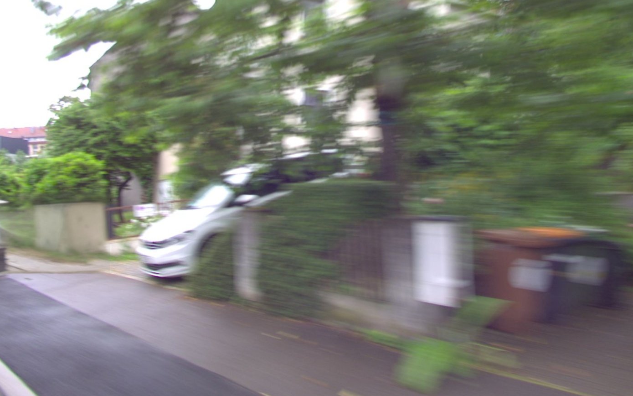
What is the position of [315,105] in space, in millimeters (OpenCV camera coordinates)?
(-7, -805, 4049)

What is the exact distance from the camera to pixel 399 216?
4.53 metres

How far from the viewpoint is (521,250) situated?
13.3 feet

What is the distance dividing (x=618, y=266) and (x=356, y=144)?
3.85 m

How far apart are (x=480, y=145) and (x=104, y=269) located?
25.7ft

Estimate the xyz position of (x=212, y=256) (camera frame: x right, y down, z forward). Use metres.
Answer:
(-1.59, 0.86, 6.91)

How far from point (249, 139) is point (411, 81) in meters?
3.12

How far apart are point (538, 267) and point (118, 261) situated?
27.6 feet

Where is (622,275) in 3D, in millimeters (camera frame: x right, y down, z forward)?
(3277, 806, 4919)

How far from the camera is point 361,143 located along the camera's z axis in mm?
7294

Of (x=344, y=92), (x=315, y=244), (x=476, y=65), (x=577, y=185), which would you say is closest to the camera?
(x=476, y=65)

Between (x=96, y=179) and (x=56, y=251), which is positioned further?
(x=96, y=179)

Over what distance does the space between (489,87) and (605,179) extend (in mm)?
3856

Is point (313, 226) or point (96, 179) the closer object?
point (313, 226)

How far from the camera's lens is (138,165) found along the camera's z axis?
21100 mm

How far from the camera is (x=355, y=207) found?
4211 millimetres

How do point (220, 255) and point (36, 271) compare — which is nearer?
point (220, 255)

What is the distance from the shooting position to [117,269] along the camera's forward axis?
29.3ft

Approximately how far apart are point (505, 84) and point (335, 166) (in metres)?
4.59

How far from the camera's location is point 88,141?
17.3 m

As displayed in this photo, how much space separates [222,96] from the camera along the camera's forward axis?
14.6 ft

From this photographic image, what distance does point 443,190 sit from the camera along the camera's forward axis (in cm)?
655

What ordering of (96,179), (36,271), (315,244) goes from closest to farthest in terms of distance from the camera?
(315,244)
(36,271)
(96,179)
